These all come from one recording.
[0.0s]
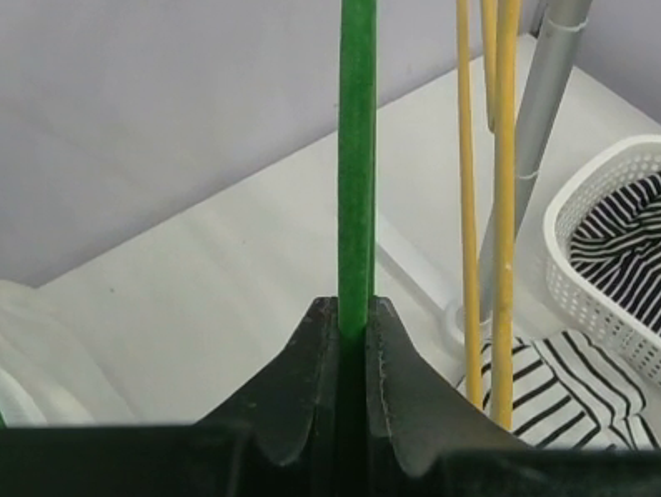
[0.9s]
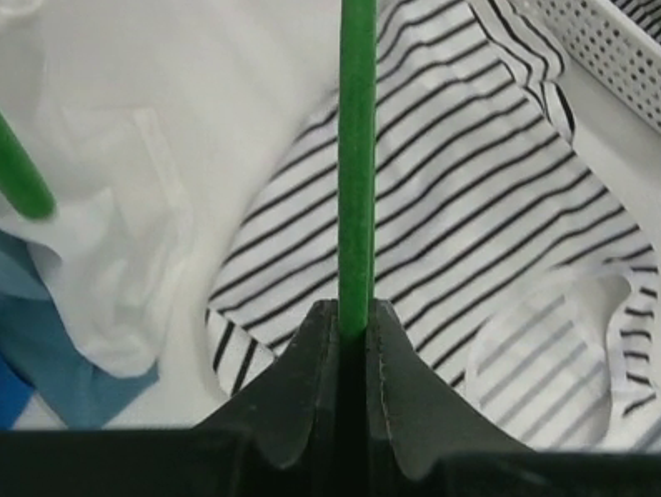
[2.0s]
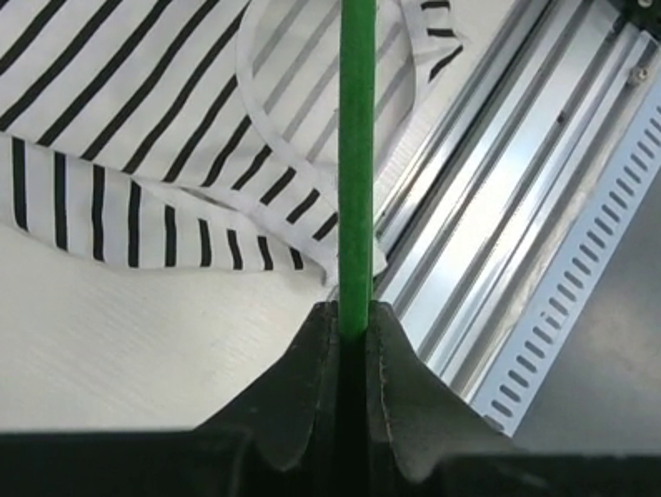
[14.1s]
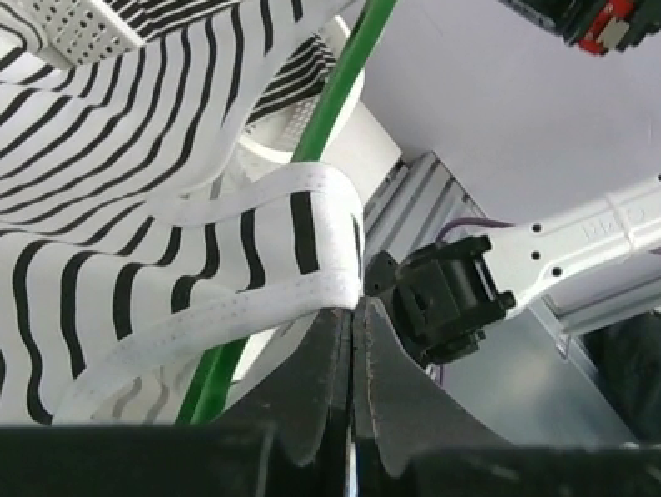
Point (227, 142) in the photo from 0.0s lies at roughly 70 cm from the camera.
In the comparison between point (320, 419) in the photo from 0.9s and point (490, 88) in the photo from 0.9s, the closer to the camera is point (320, 419) in the photo from 0.9s.
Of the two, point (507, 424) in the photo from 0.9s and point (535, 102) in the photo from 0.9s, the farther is point (535, 102) in the photo from 0.9s.
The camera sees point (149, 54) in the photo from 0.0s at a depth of 57 cm.
